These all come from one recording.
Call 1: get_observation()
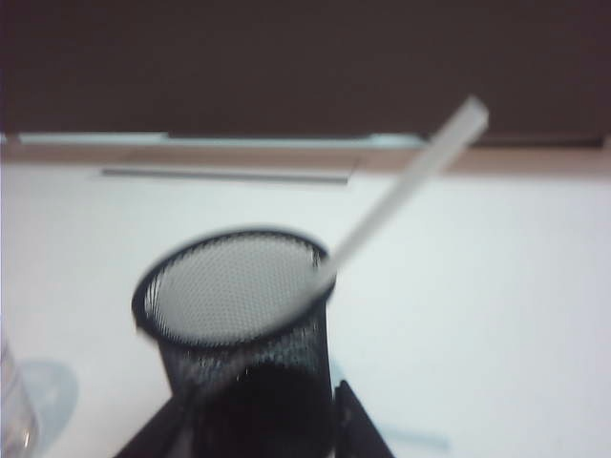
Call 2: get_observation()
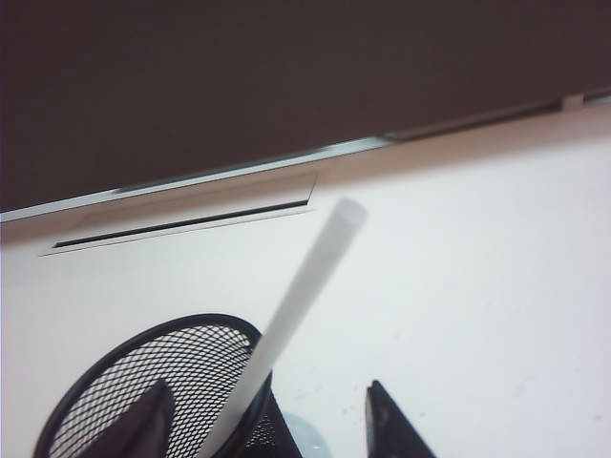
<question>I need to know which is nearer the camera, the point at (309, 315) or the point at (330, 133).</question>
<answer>point at (309, 315)</answer>
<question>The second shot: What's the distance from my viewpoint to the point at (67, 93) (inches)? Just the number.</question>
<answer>24.2</answer>
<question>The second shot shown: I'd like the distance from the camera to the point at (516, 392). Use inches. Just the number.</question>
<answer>9.1</answer>
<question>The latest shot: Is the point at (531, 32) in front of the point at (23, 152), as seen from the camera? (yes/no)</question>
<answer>Yes.</answer>
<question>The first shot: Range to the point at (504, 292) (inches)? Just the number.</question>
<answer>12.8</answer>
